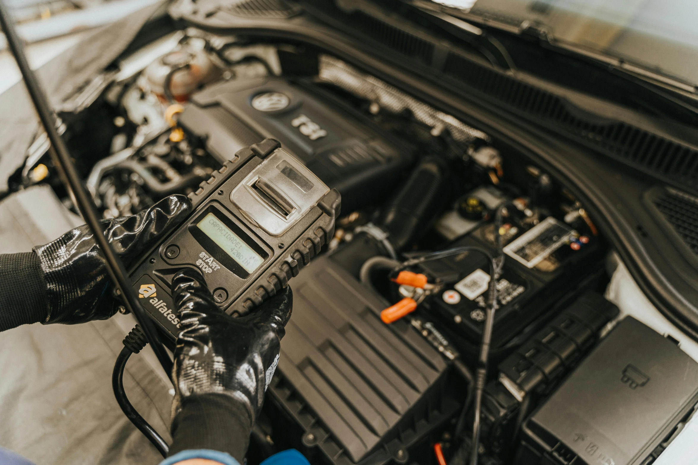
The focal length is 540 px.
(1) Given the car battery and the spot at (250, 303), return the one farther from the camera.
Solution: the car battery
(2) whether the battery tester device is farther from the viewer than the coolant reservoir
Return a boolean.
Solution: false
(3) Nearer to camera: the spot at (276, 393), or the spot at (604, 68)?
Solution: the spot at (276, 393)
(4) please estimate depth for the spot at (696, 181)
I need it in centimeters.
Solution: 75.2 centimeters
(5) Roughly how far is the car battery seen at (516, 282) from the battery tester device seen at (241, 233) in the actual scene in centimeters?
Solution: 40.4 centimeters
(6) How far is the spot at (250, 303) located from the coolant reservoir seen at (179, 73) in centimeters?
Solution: 68.2 centimeters
